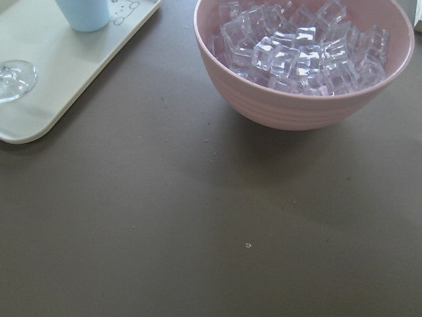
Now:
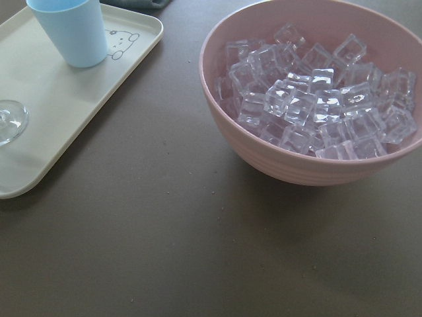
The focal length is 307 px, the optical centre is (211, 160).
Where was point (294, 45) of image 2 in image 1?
[282, 9]
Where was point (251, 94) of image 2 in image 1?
[241, 49]
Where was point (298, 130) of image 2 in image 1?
[282, 80]
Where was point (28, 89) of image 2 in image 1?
[36, 50]
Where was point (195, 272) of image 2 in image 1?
[189, 205]
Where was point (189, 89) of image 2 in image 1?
[185, 52]
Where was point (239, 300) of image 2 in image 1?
[227, 227]
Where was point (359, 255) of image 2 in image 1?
[334, 192]
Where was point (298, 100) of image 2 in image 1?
[282, 54]
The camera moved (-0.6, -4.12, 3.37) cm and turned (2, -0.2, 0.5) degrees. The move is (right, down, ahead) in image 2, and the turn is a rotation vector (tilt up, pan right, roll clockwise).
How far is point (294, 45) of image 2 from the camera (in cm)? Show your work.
In image 1: (282, 9)
Lens distortion: small
Without the rotation = (282, 9) rotated by (-2, 0.2, -0.5) degrees = (281, 21)
Disparity in y = 21 - 45 = -24 px
Pixels from centre = 21 - 160 = -139 px
Depth = (focal length * move down - pixels from centre * move ahead) / disparity = (307 * (-4.12) - (-139) * 3.37) / (-24) = (-1264.84 - (-468.43)) / (-24) = -796.41 / (-24) = 33.2 cm
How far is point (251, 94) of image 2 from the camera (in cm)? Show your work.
In image 1: (241, 49)
Lens distortion: small
Without the rotation = (241, 49) rotated by (-2, 0.2, -0.5) degrees = (241, 61)
Disparity in y = 61 - 94 = -33 px
Pixels from centre = 61 - 160 = -99 px
Depth = (focal length * move down - pixels from centre * move ahead) / disparity = (307 * (-4.12) - (-99) * 3.37) / (-33) = (-1264.84 - (-333.63)) / (-33) = -931.21 / (-33) = 28.2 cm
